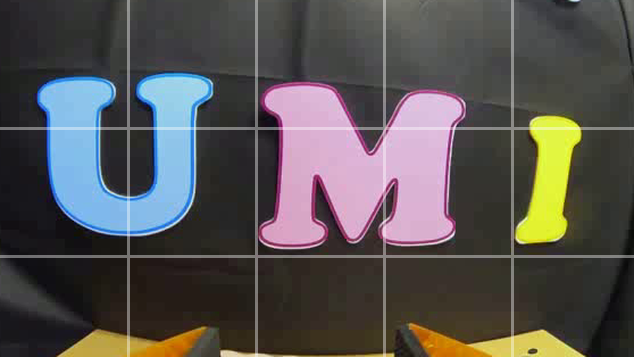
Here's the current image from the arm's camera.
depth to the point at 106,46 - 0.553 metres
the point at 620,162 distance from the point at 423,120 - 0.582 metres
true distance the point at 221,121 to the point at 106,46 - 0.284 metres
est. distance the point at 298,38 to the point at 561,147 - 0.599 metres
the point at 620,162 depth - 0.675 metres
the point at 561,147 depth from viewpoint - 0.655 metres
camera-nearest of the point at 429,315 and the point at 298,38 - the point at 298,38
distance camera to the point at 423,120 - 0.613 metres
